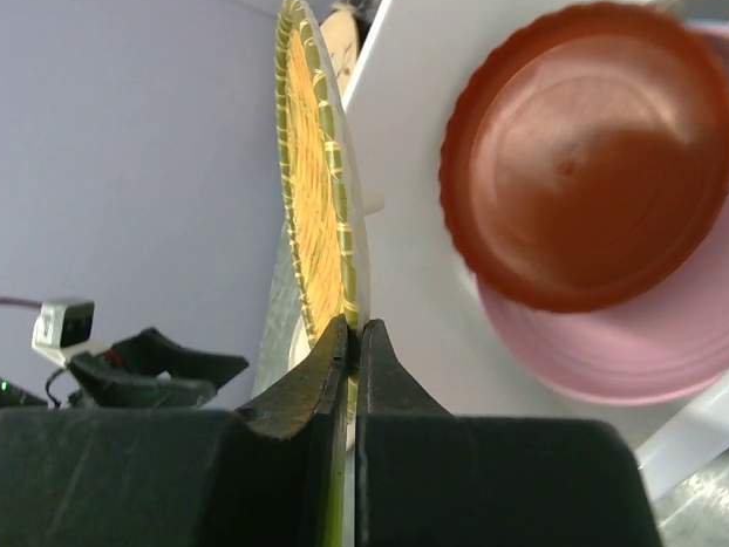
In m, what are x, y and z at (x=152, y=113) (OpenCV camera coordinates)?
(-0.325, -0.247, 0.710)

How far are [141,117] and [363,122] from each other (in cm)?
53.1

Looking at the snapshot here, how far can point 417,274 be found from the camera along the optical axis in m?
0.374

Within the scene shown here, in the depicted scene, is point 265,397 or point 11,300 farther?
point 11,300

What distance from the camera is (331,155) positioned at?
125 mm

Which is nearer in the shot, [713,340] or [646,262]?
[713,340]

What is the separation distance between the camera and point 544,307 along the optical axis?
0.273 metres

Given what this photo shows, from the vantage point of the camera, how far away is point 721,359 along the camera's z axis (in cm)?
20.5

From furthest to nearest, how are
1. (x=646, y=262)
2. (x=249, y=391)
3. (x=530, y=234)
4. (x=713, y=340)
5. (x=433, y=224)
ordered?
(x=249, y=391) > (x=433, y=224) > (x=530, y=234) > (x=646, y=262) > (x=713, y=340)

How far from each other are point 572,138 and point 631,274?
88 mm

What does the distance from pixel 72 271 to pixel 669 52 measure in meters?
0.765

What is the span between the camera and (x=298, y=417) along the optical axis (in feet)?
0.236

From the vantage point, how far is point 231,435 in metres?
0.035

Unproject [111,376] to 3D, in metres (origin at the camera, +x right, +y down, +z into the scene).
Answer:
(-0.217, 0.088, 0.397)

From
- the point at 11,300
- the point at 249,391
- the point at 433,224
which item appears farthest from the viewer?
the point at 249,391

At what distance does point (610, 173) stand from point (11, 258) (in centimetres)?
75.3

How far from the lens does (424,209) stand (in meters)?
0.377

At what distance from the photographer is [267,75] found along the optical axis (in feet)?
2.581

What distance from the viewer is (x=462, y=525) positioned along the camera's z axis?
1.14 inches

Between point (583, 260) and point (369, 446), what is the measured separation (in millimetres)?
268

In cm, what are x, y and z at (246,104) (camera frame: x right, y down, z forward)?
(-19.9, -28.5, 77.8)

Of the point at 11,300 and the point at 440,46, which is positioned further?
the point at 11,300

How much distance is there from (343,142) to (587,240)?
19.6cm
